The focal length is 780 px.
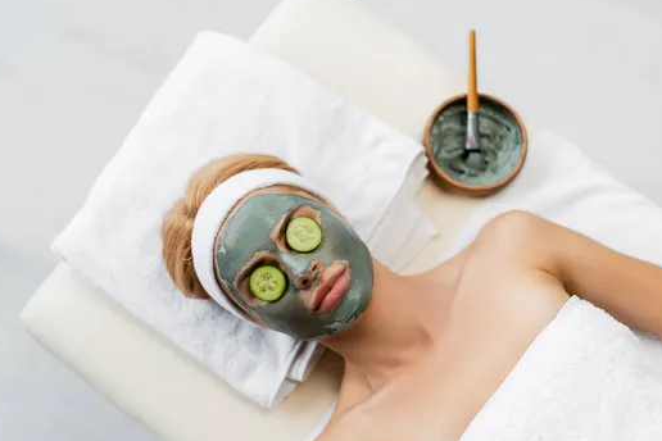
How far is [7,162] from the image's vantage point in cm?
207

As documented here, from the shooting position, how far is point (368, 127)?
4.67 feet

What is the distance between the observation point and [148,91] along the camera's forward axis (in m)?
2.10

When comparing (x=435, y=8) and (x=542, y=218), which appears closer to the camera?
(x=542, y=218)

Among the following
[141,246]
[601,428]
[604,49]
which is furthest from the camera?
[604,49]

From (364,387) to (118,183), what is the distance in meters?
0.57

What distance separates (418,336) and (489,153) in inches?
15.7

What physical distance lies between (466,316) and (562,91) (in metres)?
0.95

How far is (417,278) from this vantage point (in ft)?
4.34

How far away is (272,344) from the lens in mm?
1376

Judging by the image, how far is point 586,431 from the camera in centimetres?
114

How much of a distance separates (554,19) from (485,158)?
2.47 feet

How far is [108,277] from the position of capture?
1.39m

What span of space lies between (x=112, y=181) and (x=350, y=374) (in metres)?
0.55

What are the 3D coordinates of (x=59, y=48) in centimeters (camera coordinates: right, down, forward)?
(-74, -47, 212)

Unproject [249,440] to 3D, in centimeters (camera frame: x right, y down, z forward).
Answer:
(-15, 39, 139)

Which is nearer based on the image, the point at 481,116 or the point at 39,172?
the point at 481,116

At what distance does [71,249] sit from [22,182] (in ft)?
2.48

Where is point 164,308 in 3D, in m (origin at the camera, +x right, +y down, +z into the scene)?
(-0.29, 0.16, 1.38)

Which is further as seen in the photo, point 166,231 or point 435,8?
point 435,8

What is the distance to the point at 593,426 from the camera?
114 centimetres

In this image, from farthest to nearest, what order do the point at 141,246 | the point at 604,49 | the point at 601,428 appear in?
the point at 604,49
the point at 141,246
the point at 601,428

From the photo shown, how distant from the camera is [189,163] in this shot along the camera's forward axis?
1397mm
